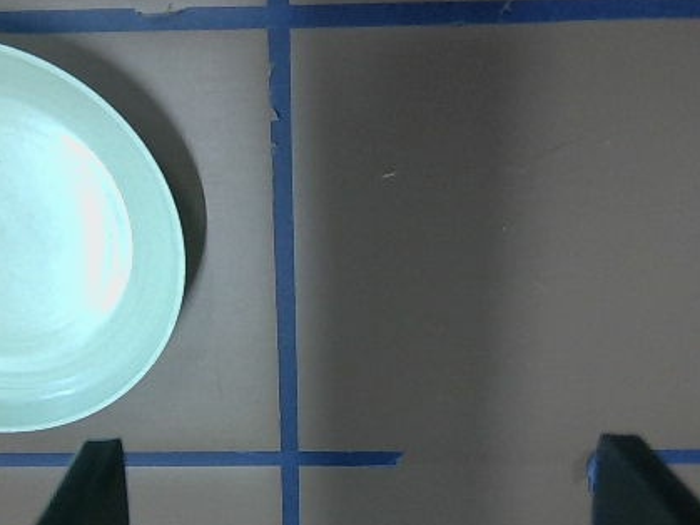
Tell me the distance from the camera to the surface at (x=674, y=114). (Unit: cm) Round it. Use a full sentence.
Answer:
Along the camera's viewing axis, the surface at (x=674, y=114) is 37 centimetres out.
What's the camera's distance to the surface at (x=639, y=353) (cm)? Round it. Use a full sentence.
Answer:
Measured from the camera, the surface at (x=639, y=353) is 41 centimetres away.
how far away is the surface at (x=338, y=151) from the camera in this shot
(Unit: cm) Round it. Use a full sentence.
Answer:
Seen from the camera, the surface at (x=338, y=151) lies at a depth of 37 centimetres.
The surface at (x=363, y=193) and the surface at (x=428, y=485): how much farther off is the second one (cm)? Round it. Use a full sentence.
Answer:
From the camera, the surface at (x=428, y=485) is more distant than the surface at (x=363, y=193) by 7 centimetres.
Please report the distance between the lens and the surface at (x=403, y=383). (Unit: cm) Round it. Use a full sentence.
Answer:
Relative to the camera, the surface at (x=403, y=383) sits at a depth of 42 centimetres.
